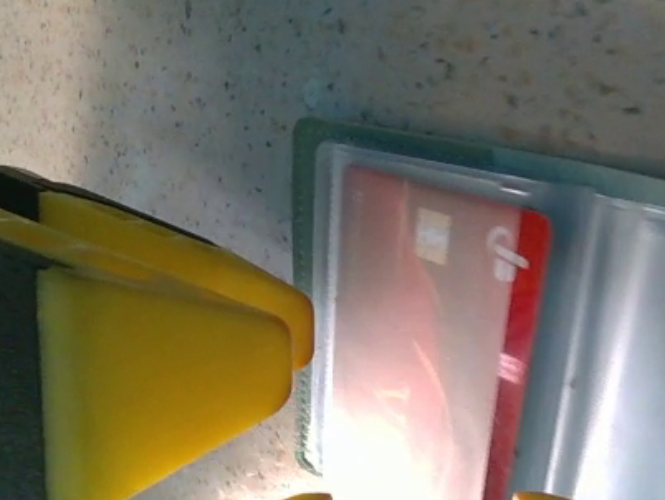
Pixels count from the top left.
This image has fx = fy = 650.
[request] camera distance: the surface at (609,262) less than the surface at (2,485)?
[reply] No
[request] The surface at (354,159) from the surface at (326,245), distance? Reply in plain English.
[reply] Somewhere around 0.03 metres.
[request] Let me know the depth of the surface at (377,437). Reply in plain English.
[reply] I'd say 0.16 metres.
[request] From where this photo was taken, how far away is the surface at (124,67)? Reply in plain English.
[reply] Estimated at 0.25 metres.
